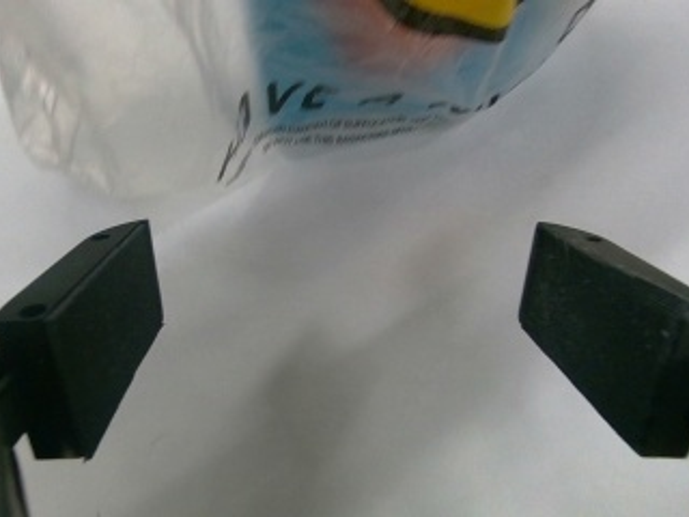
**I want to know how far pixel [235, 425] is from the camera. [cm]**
12.5 cm, roughly.

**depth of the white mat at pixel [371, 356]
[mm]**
Its depth is about 138 mm.

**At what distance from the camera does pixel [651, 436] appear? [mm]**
About 77 mm.

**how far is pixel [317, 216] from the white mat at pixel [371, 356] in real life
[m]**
Approximately 0.053 m.

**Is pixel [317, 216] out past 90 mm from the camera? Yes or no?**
yes

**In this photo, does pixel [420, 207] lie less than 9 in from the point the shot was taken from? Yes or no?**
yes

